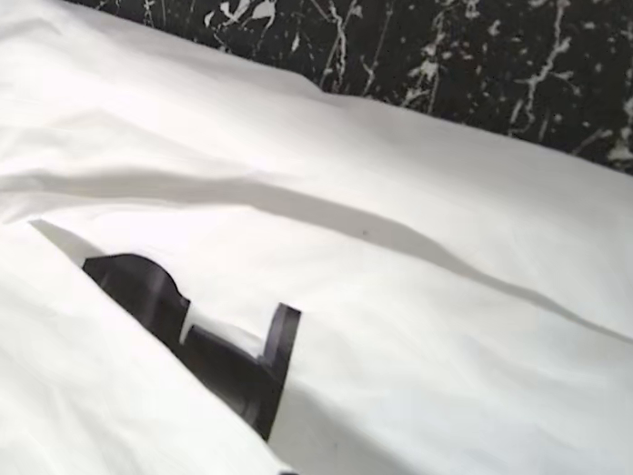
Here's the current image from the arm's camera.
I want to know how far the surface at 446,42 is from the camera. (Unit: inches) 10.4
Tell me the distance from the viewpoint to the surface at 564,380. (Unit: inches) 10.4
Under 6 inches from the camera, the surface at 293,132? Nope.
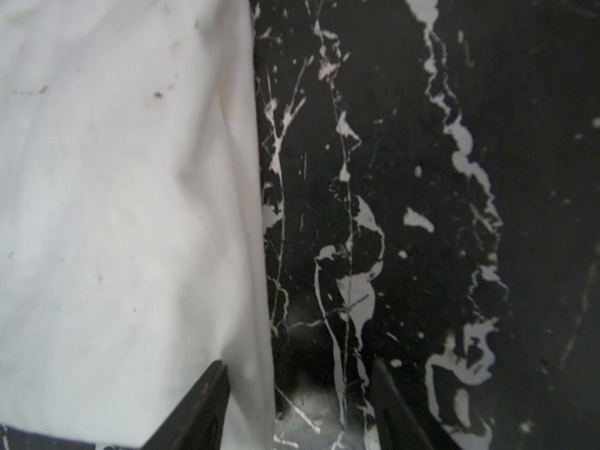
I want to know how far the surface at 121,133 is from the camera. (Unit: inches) 3.9
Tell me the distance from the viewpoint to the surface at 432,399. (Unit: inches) 3.6
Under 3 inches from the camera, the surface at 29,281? Nope.
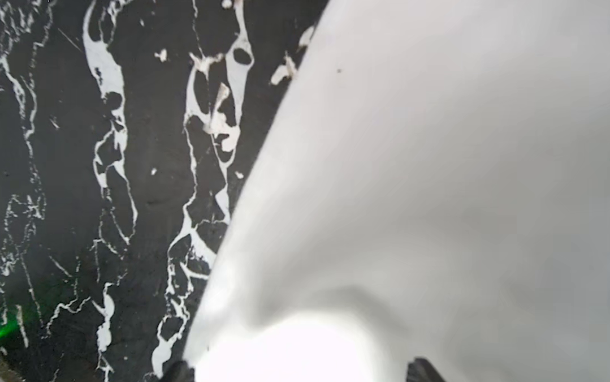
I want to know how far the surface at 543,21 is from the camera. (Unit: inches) 3.4
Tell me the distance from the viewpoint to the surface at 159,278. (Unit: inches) 6.1
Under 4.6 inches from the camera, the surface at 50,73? Nope.
